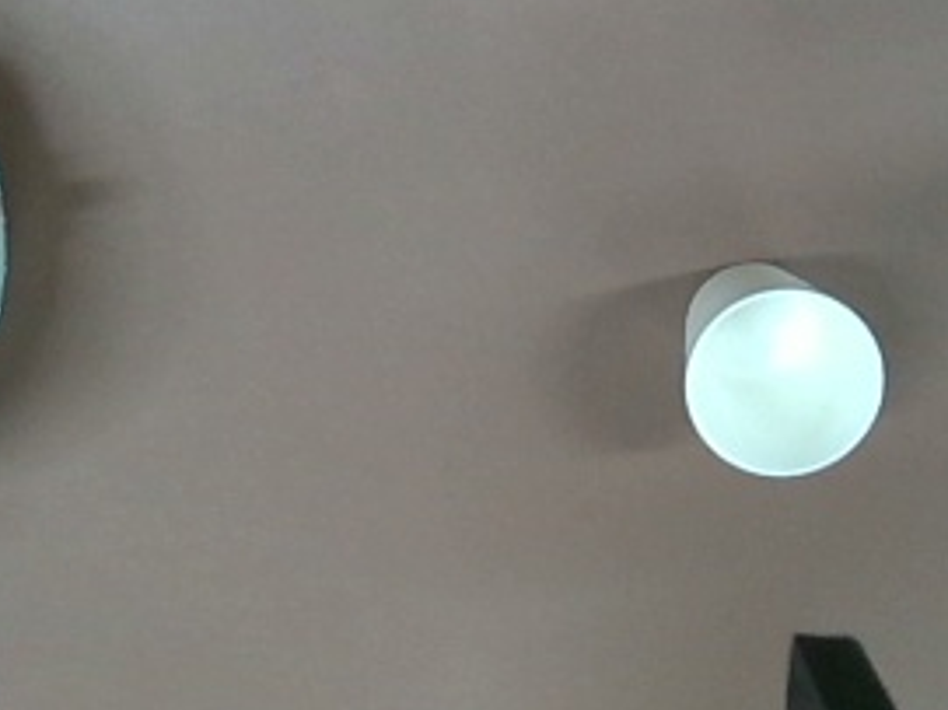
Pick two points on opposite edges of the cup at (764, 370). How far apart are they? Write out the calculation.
Actual span ≈ 7.4 cm
Endpoints: (687, 370), (883, 370)
Span in the image = 883 - 687 = 196 px
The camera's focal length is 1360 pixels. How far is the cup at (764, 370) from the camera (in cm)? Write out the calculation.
Depth = focal length × actual span / span in the image = 1360 × 7.4 / 196 = 51.3 cm
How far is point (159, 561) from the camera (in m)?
0.645
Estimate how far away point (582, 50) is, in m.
0.590
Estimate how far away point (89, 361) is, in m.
0.626
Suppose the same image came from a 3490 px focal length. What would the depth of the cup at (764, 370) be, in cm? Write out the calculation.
Depth = focal length × actual span / span in the image = 3490 × 7.4 / 196 = 131.8 cm
